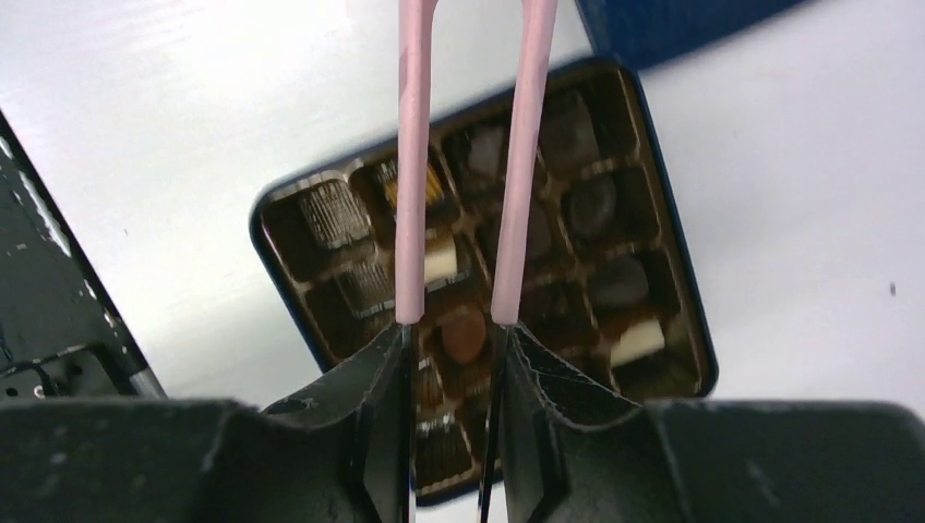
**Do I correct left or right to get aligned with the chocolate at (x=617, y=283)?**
I'd say right.

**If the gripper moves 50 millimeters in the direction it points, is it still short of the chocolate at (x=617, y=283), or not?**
yes

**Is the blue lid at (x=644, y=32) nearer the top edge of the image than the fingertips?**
Yes.

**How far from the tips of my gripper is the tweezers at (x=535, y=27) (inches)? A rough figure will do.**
I estimate 3 inches.

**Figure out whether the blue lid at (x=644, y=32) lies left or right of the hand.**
I'm going with right.

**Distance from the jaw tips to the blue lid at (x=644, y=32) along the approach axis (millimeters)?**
That'd be 168 millimeters.

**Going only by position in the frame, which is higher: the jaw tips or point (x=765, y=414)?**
The jaw tips are higher in the frame.

